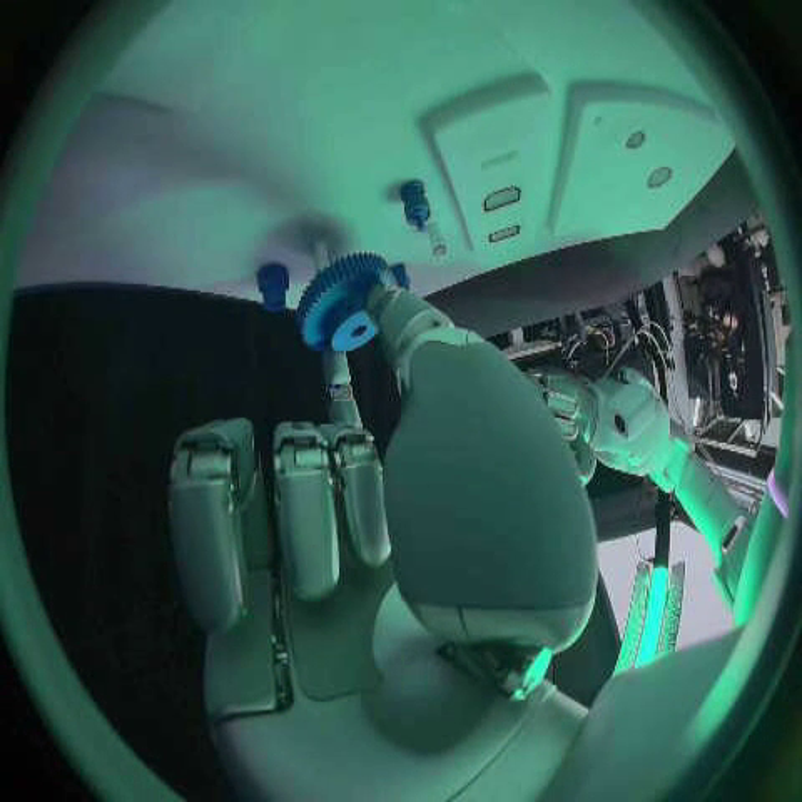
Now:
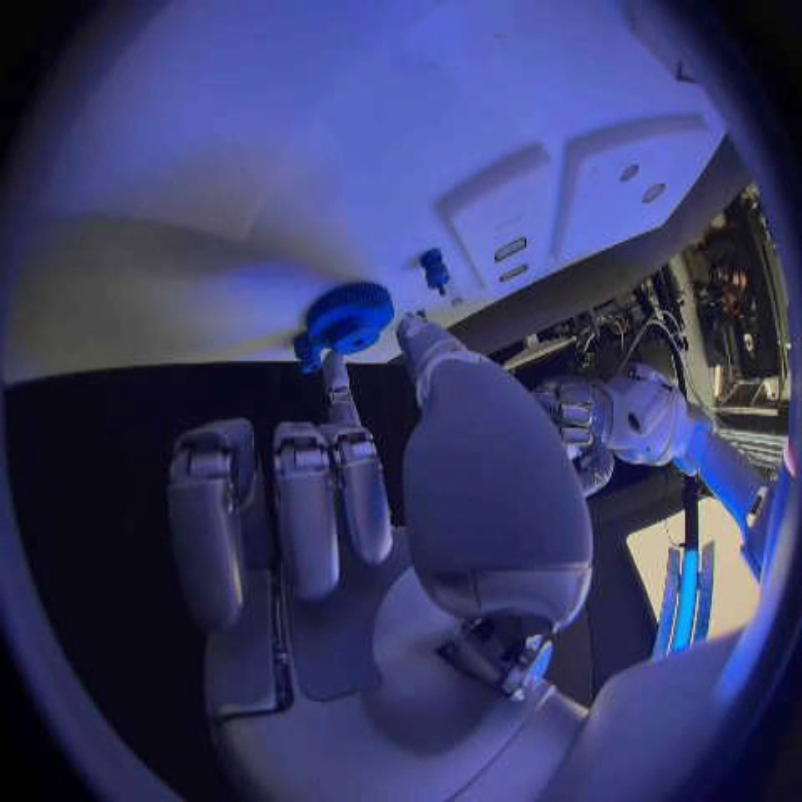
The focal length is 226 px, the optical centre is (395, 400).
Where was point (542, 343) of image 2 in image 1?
[526, 342]
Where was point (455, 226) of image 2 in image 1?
[440, 150]
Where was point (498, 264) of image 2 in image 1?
[488, 216]
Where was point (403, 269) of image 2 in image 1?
[380, 199]
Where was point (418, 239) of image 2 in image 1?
[397, 161]
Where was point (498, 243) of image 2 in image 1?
[488, 186]
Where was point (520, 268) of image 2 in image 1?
[511, 229]
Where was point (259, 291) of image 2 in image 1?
[218, 199]
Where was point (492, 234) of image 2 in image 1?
[481, 172]
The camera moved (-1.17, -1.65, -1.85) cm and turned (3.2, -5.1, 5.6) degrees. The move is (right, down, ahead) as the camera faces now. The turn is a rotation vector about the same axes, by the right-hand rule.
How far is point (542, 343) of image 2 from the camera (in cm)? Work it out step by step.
Same point in image 1: (526, 342)
Lens distortion: too large to triangulate
Depth ≈ 122.5 cm
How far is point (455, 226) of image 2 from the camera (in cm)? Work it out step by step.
Same point in image 1: (440, 150)
Lens distortion: too large to triangulate
Depth ≈ 9.3 cm
